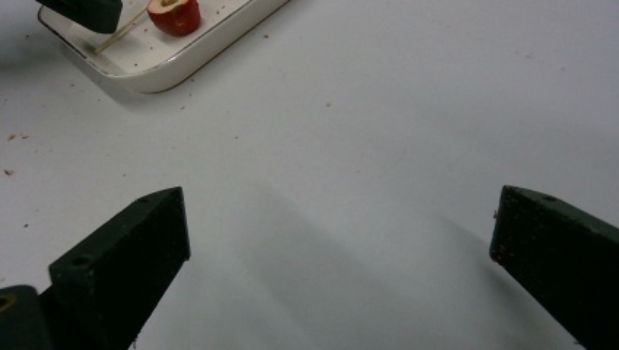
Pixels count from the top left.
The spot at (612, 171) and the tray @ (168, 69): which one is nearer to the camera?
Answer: The spot at (612, 171) is the nearer one.
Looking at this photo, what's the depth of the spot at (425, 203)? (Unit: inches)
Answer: 4.6 inches from the camera.
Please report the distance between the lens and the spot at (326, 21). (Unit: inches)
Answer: 7.4 inches.
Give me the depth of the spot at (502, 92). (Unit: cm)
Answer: Somewhere near 13.9 centimetres.
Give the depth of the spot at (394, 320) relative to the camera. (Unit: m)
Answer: That's 0.099 metres.
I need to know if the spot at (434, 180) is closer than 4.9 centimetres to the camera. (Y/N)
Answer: N.
